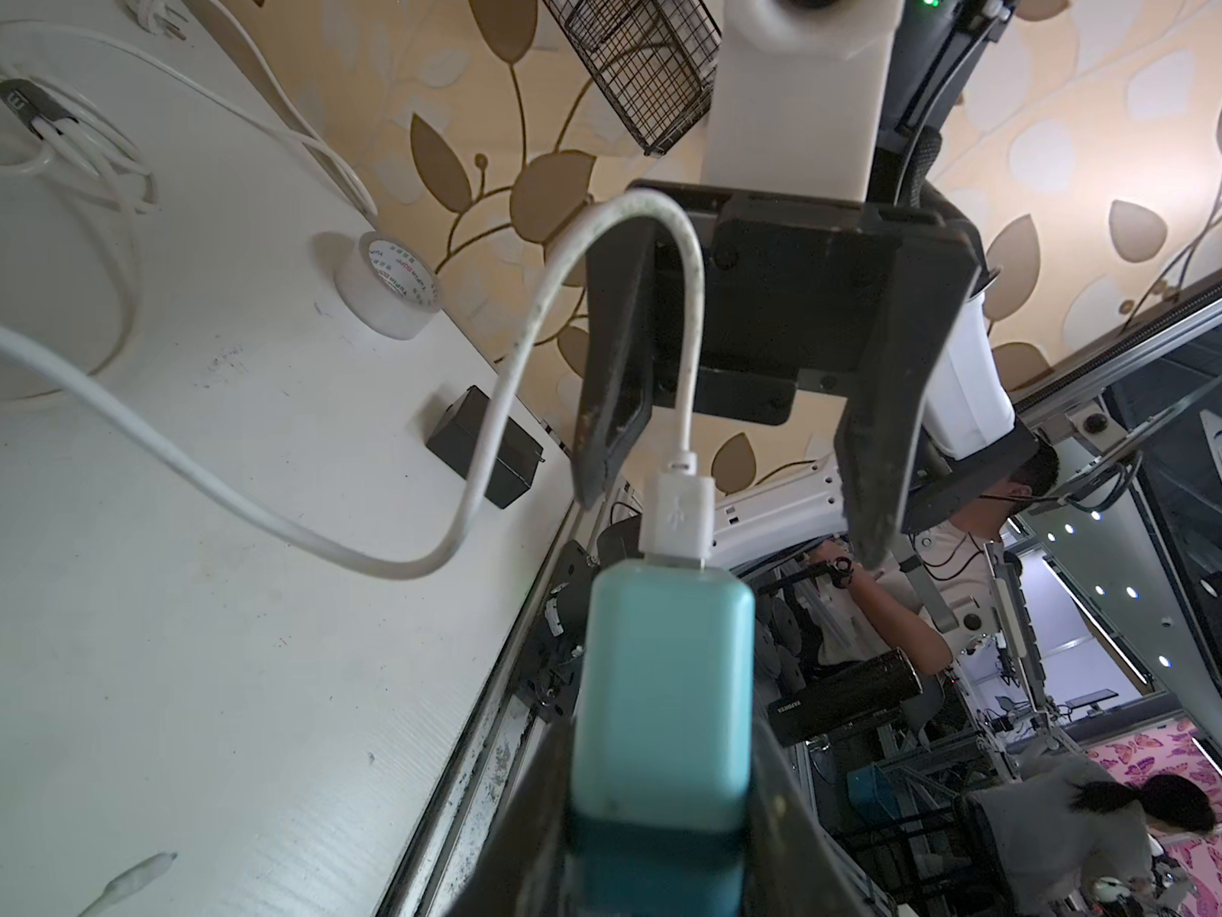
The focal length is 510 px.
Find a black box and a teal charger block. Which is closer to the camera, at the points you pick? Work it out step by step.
Black box: pixel (452, 441), depth: about 49.7 cm
Teal charger block: pixel (661, 753), depth: about 7.7 cm
Comparison: 7.7 < 49.7
Answer: teal charger block
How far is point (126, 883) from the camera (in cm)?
22.4
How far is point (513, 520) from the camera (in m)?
0.547
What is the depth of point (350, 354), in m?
0.476
